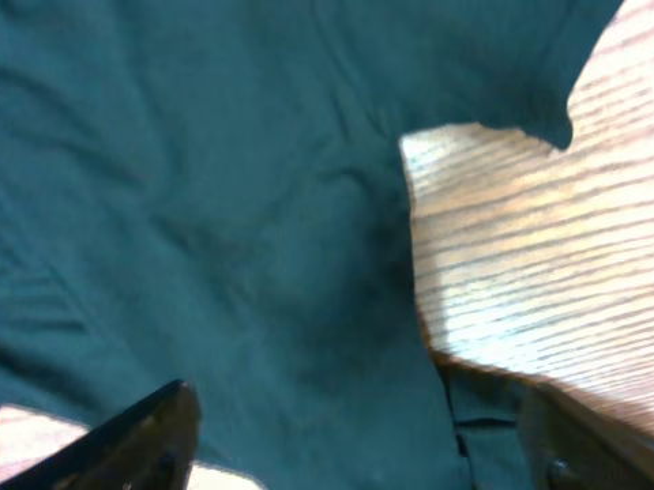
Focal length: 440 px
Q1. Right or left: which way to slide the gripper toward the dark greenish-black cloth garment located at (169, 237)?
A1. left

Q2. How far must I push the gripper forward so the fingertips line up with the dark greenish-black cloth garment? Give it in mm.
A2. approx. 136 mm

